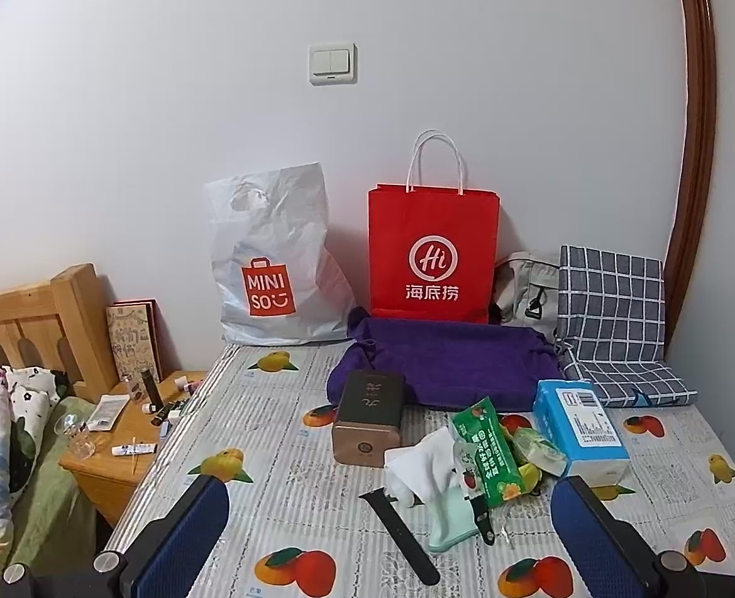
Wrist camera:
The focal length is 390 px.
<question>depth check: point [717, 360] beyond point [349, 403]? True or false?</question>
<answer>true</answer>
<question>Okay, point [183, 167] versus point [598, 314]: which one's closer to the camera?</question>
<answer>point [598, 314]</answer>
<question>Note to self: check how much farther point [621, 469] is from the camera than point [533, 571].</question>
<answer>7.7 centimetres</answer>
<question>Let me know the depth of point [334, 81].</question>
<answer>68.0 centimetres</answer>
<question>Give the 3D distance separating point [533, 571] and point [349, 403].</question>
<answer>29.4 centimetres</answer>
